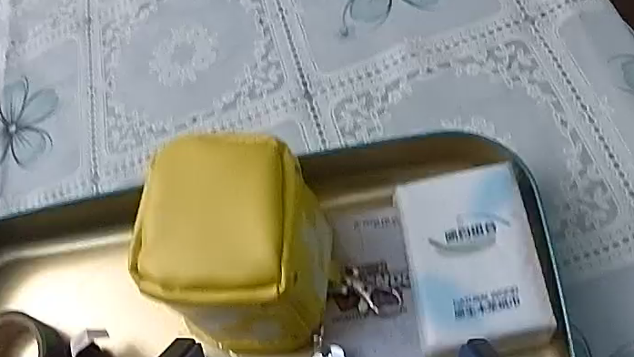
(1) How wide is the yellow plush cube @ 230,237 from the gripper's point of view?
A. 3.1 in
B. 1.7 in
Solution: A
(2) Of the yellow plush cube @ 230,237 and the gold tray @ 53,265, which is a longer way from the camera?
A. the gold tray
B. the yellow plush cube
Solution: A
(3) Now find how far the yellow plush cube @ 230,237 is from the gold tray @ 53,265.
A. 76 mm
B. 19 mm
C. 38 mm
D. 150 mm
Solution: D
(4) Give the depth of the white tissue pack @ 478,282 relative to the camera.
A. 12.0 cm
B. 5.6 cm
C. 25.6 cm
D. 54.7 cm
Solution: C
